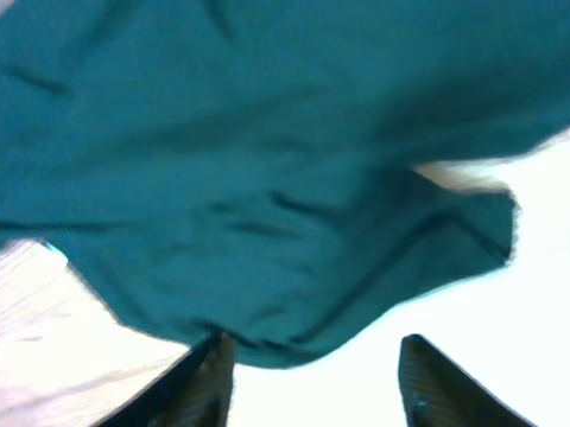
Q1. How far sideways, vertically and forward or back is the dark fabric seen at (188, 136) from the tool tip? Answer in a sentence.
A1. The TCP reaches the dark fabric seen at (188, 136) after a tool-frame translation of 0.100 metres left, 0.000 metres up and 0.224 metres forward.

